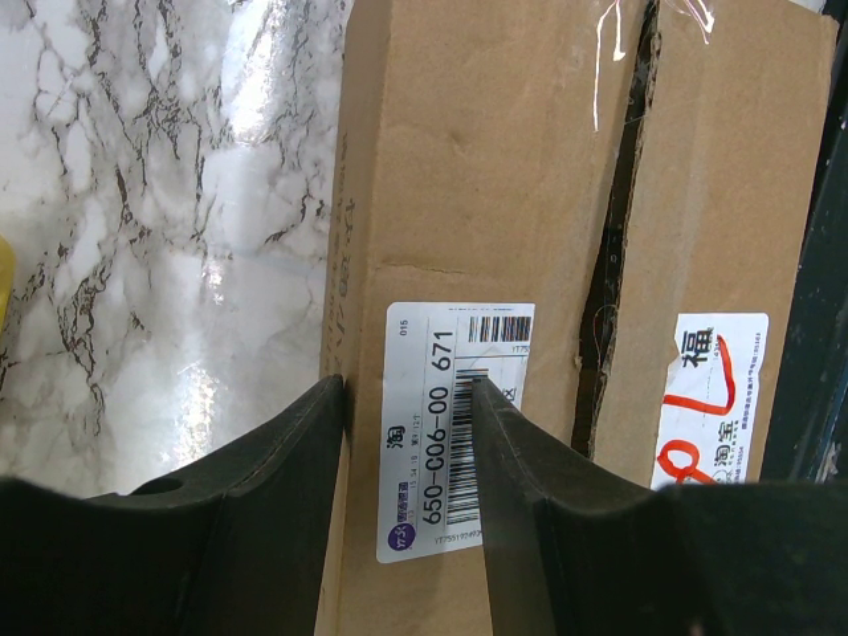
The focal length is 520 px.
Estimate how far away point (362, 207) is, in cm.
13.6
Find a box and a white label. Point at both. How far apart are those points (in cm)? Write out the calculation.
Box: at (481, 118), depth ~ 13.3 cm
White label: at (443, 345), depth ~ 13.9 cm
Gap across the image ~ 5.9 cm
Depth gap = 13.9 - 13.3 = 0.6 cm
Distance = sqrt(gap across the image**2 + depth gap**2) = sqrt(5.9**2 + 0.6**2) = 5.9 cm
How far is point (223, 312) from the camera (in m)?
0.212
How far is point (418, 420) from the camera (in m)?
0.140
